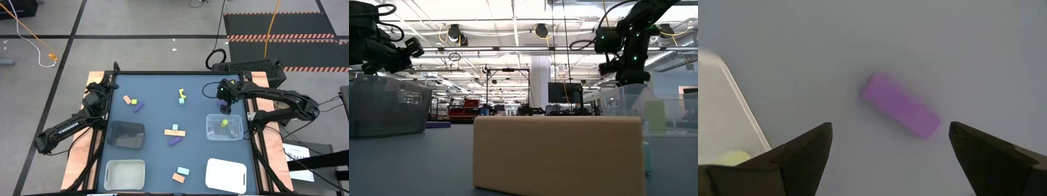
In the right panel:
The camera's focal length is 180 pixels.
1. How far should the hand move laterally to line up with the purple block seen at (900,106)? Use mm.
13 right
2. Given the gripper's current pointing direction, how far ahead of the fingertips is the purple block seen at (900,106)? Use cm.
4.7
